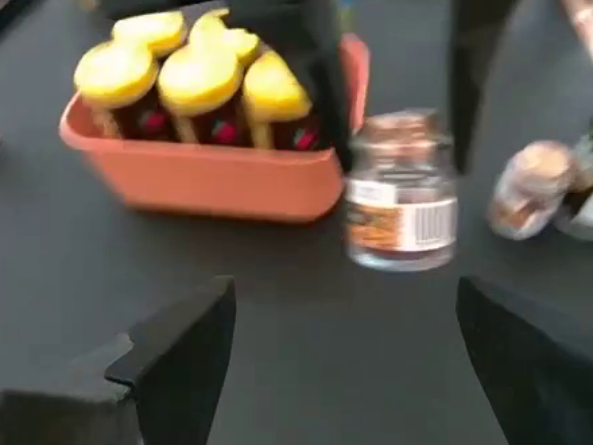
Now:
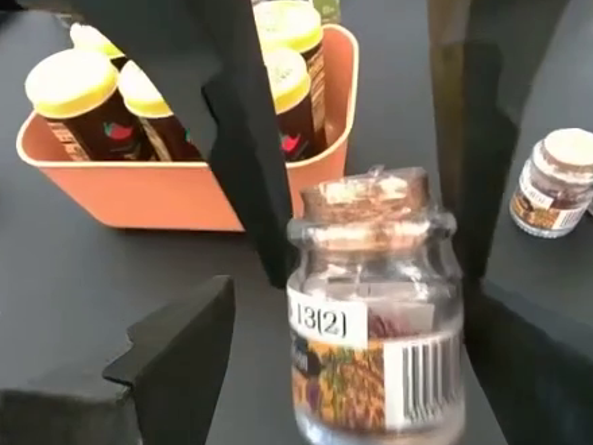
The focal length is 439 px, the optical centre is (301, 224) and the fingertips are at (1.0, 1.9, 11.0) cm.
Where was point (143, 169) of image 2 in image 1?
[179, 149]
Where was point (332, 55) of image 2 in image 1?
[346, 60]
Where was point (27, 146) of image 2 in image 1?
[71, 122]
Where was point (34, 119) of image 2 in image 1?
[78, 99]
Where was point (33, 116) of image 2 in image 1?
[76, 97]
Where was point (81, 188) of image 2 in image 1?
[117, 165]
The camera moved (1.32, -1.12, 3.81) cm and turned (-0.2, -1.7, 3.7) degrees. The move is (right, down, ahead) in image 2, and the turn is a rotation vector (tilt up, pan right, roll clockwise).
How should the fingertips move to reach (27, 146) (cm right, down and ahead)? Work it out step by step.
Same point in image 1: (71, 122)
Lens distortion: small
Corrected for the turn = (71, 122) rotated by (0.2, 1.7, -3.7) degrees = (81, 136)
Disparity in x = 81 - 27 = 54 px
Pixels from centre = 81 - 301 = -220 px
Depth = (focal length * move right - pixels from centre * move ahead) / disparity = (439 * 1.32 - (-220) * 3.81) / 54 = (579.48 - (-838.2)) / 54 = 1417.68 / 54 = 26.3 cm
Right of the camera: about -16.6 cm
Down from the camera: about -4.7 cm
Offset = (right, down, depth) - fingertips = (-16.6, -4.7, 26.3) - (1.0, 1.9, 11.0) = (-17.6, -6.6, 15.3) cm
Between the fingers? no
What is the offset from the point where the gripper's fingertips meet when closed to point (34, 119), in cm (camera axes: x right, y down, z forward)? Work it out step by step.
Same point in image 1: (78, 99)
Lens distortion: small
Corrected for the turn = (78, 99) rotated by (0.2, 1.7, -3.7) degrees = (86, 113)
Disparity in x = 86 - 34 = 52 px
Pixels from centre = 86 - 301 = -215 px
Depth = (focal length * move right - pixels from centre * move ahead) / disparity = (439 * 1.32 - (-215) * 3.81) / 52 = (579.48 - (-819.15)) / 52 = 1398.63 / 52 = 26.9 cm
Right of the camera: about -16.6 cm
Down from the camera: about -6.5 cm
Offset = (right, down, depth) - fingertips = (-16.6, -6.5, 26.9) - (1.0, 1.9, 11.0) = (-17.6, -8.4, 15.9) cm
Between the fingers? no
